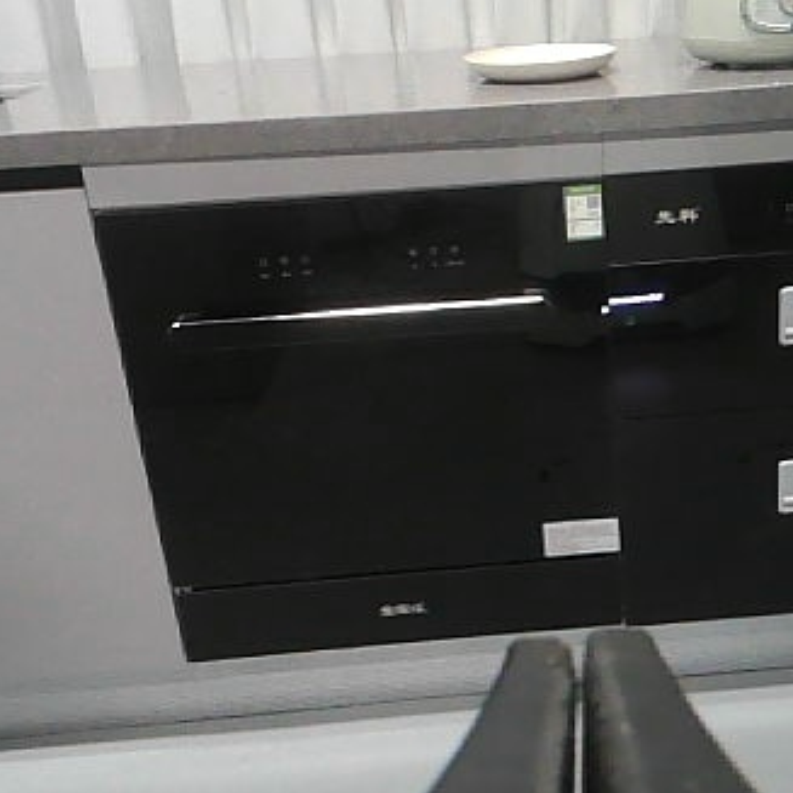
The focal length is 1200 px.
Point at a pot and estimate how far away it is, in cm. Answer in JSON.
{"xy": [765, 8], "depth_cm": 142.2}
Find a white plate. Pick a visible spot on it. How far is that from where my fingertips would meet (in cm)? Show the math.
Where the fingertips would meet: at (573, 714), depth ≈ 12.0 cm
White plate: at (539, 61), depth ≈ 148.8 cm
Forward = object depth - fingertip depth = 148.8 - 12.0 = 136.8 cm
Right of the fingertips ≈ -3.9 cm
Down from the fingertips ≈ -46.6 cm
Straight-line distance = √(forward² + right² + down²) = √(136.8² + (-3.9)² + (-46.6)²) = 144.6 cm
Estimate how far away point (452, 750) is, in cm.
157.9
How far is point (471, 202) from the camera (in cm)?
140.1
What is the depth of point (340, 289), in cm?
143.1
